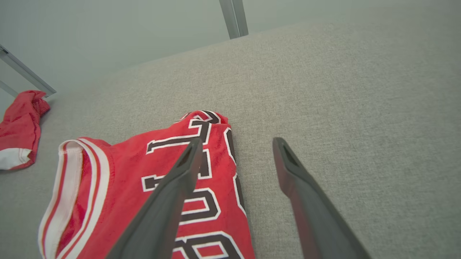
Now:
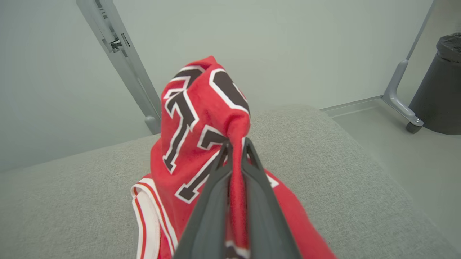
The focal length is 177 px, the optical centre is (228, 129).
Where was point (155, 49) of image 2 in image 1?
out of view
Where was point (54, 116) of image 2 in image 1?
[160, 34]
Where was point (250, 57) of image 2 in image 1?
out of view
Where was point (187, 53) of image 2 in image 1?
out of view
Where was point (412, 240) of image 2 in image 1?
out of view
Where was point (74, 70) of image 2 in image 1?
out of view
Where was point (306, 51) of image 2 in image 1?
out of view
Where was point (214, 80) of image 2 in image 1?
moved
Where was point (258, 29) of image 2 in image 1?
out of view
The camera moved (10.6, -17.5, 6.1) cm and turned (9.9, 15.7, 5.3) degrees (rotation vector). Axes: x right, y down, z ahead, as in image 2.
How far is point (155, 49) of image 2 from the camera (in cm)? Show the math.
Match in image 1: out of view, so can't triangulate
Depth ≈ 50.4 cm
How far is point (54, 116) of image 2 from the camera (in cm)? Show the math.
Match in image 1: (160, 34)
Lens distortion: too large to triangulate
Depth ≈ 55.5 cm
